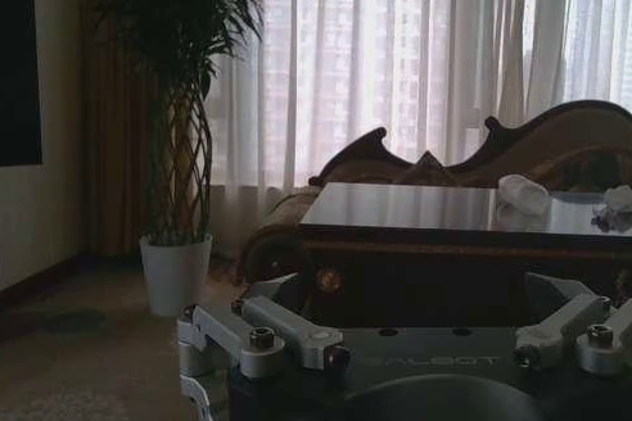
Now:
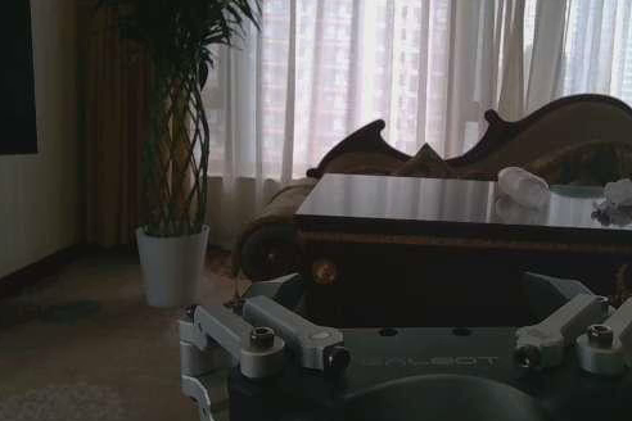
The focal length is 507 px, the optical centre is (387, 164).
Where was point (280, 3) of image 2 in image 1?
[281, 11]
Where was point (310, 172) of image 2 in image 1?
[312, 180]
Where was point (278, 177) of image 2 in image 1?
[280, 185]
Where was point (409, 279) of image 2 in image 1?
[412, 286]
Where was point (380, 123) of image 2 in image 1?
[382, 131]
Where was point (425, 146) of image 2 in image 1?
[426, 154]
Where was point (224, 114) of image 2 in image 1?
[226, 123]
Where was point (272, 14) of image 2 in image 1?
[273, 23]
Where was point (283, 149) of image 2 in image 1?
[285, 157]
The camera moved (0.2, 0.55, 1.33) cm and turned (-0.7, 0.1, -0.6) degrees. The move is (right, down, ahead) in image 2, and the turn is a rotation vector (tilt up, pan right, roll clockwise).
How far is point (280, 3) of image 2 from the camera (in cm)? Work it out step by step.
Match in image 1: (281, 11)
Lens distortion: small
Corrected for the turn = (281, 11) rotated by (0.7, -0.1, 0.6) degrees = (281, 3)
Shift in x = 281 - 280 = 1 px, too small to triangulate
Depth: about 292.6 cm
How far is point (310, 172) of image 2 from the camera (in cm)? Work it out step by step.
Match in image 1: (312, 180)
Lens distortion: small
Corrected for the turn = (312, 180) rotated by (0.7, -0.1, 0.6) degrees = (311, 173)
Shift in x = 311 - 310 = 1 px, too small to triangulate
Depth: about 242.4 cm
